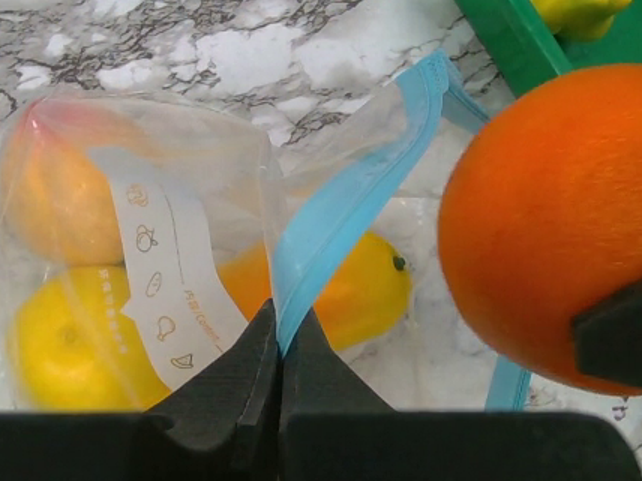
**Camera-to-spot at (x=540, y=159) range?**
Roughly 0.115 meters.

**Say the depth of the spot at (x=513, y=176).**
Roughly 0.119 meters.

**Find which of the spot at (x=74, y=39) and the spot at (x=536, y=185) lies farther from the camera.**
The spot at (x=74, y=39).

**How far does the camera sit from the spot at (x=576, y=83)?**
Roughly 0.123 meters.

